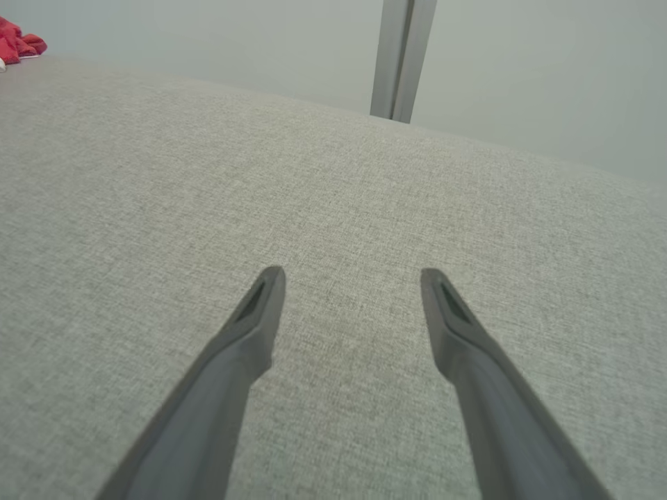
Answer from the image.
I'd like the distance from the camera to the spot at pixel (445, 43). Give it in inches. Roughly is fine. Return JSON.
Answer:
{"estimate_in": 20}
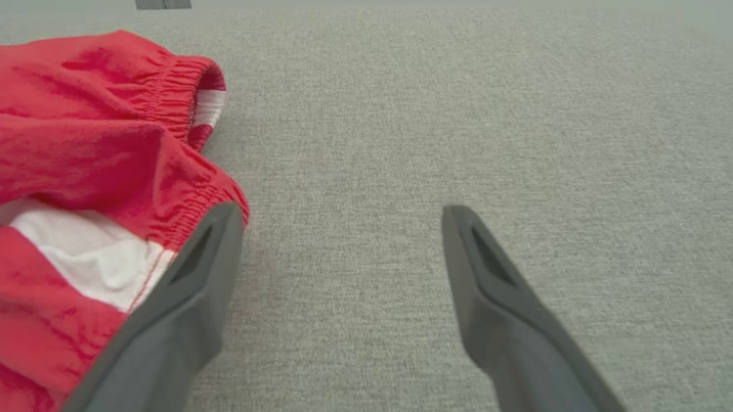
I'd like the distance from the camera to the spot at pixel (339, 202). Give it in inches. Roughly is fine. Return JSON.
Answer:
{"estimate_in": 9}
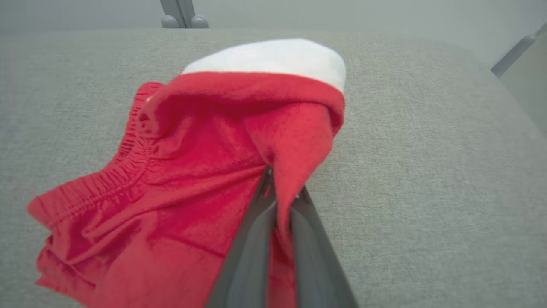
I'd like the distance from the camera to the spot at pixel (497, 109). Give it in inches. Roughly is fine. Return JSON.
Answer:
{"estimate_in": 9}
